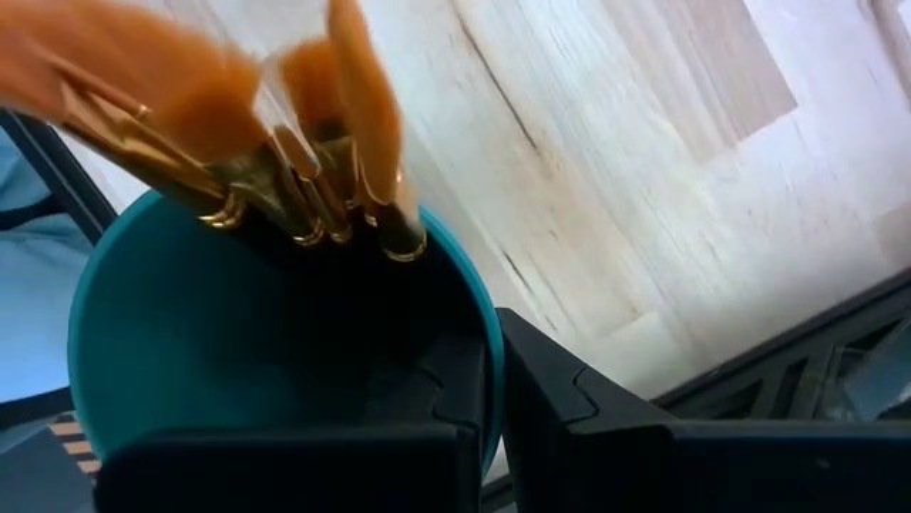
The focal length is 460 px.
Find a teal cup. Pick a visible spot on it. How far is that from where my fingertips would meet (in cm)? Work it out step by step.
Where the fingertips would meet: at (498, 331), depth ≈ 10.9 cm
Teal cup: at (229, 341), depth ≈ 11.8 cm
Ahead = object depth - fingertip depth = 11.8 - 10.9 = 0.9 cm
Right of the fingertips ≈ -6.8 cm
Down from the fingertips ≈ 0.4 cm
Distance = sqrt(ahead^2 + right^2 + down^2) = sqrt(0.9^2 + (-6.8)^2 + 0.4^2) = 6.9 cm
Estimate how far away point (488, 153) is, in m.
0.194
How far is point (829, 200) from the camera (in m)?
0.184
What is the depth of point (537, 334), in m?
0.089
